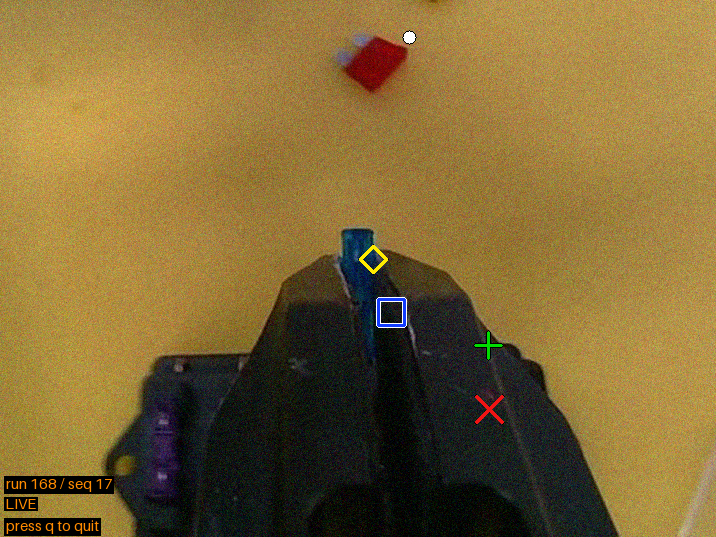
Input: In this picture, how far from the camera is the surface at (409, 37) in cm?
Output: 23.3 cm.
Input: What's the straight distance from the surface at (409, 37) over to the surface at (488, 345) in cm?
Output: 18.1 cm.
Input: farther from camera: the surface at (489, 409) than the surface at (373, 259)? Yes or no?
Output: No.
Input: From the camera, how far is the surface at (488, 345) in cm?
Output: 7.3 cm.
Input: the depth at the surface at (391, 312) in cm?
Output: 8.1 cm.
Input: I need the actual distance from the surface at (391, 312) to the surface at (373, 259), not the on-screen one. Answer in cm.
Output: 1.4 cm.
